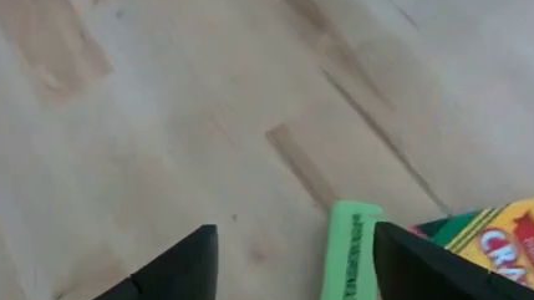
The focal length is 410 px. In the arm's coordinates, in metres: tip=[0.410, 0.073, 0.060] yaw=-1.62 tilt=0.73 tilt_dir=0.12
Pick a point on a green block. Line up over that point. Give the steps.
Green block: at (346, 275)
Going straight down, the gripper lands at: (314, 277)
Gap right in the image ~ 0.014 m
Gap up in the image ~ -0.001 m
Image right, in the arm's axes = (cos(yaw), sin(yaw)) = (cos(-1.62), sin(-1.62)) = (-0.049, -0.999)
Image up, in the arm's axes = (-sin(yaw), cos(yaw)) = (0.999, -0.049)
Move = gap right * image right + gap up * image up = 0.014 * (-0.049, -0.999) + (-0.001) * (0.999, -0.049) = (-0.002, -0.014) m
Target = tip + move = (0.410, 0.073) + (-0.002, -0.014) = (0.408, 0.059) m
Distance to move = sqrt((-0.002)**2 + (-0.014)**2) = 0.014 m
Lined up already (within 0.02 m)? 0.014 < 0.02, so yes
